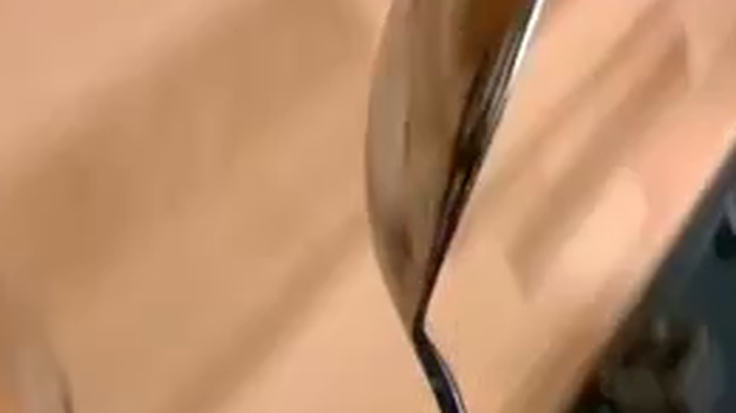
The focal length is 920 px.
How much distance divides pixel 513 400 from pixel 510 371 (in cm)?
1.3

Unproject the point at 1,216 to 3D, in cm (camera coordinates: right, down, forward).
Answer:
(-10.8, 0.3, 27.2)

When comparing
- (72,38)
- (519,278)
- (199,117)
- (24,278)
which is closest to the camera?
(24,278)

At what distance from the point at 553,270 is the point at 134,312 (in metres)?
0.217

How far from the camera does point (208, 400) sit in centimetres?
30.7

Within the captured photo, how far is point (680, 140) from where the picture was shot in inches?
20.76

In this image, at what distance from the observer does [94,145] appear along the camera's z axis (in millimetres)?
295

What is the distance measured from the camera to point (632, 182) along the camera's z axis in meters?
0.490

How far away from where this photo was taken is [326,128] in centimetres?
35.8

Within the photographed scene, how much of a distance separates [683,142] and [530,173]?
142 millimetres

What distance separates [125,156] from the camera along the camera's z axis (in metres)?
0.301

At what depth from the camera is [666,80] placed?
1.722 ft

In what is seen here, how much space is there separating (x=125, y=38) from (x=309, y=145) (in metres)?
0.078

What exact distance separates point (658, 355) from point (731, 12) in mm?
264

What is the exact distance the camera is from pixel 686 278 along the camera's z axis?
20.27 inches

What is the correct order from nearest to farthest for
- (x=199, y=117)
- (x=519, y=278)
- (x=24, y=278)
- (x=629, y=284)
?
(x=24, y=278)
(x=199, y=117)
(x=519, y=278)
(x=629, y=284)

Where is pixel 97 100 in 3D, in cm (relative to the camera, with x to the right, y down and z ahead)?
(-8.6, -3.3, 29.8)

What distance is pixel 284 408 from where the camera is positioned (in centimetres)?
32.6

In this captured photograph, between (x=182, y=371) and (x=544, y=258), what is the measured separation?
0.198m

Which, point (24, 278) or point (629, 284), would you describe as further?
point (629, 284)

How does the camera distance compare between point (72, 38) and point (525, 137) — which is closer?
point (72, 38)

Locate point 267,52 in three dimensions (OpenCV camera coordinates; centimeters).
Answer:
(-3.7, -5.5, 34.5)

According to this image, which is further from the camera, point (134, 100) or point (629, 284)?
point (629, 284)
